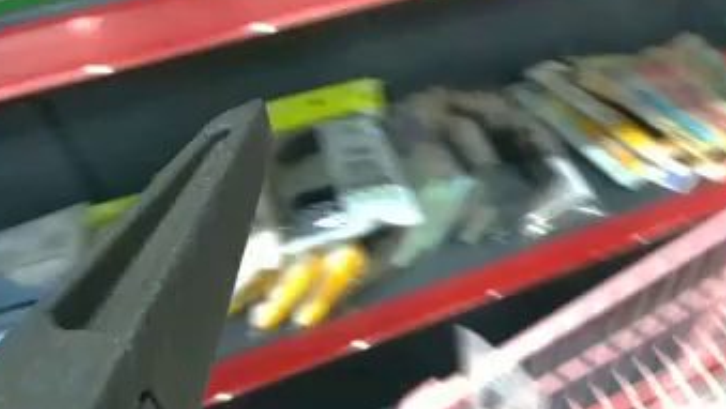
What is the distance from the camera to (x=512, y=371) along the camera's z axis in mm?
458

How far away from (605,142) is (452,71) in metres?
0.223

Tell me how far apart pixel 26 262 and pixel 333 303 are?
34.9 centimetres

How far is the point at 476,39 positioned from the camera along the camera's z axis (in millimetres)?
895

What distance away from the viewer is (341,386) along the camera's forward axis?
1.055 meters

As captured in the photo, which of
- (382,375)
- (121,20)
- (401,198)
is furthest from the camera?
(382,375)

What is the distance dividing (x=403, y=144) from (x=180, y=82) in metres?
0.264

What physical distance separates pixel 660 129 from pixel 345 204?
16.17 inches

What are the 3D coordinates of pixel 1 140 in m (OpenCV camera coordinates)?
(-0.389, -0.073, 0.834)

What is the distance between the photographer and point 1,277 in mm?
851

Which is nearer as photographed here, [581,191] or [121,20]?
[121,20]

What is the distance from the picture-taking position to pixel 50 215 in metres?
0.902

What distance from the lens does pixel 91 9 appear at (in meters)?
0.470

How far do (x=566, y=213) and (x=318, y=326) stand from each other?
305 mm

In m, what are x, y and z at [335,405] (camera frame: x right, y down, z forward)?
(-0.036, 0.294, 1.075)

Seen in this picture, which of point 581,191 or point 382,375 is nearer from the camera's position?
point 581,191

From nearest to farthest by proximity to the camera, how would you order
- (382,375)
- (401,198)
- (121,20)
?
(121,20)
(401,198)
(382,375)

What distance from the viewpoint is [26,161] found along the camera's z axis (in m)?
0.862

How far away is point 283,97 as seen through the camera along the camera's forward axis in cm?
88.1

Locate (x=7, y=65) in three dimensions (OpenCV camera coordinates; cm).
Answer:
(-22.0, -8.9, 47.5)

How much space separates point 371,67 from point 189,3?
0.429 m

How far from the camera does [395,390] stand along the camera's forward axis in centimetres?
110.2

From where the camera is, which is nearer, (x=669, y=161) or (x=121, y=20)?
(x=121, y=20)
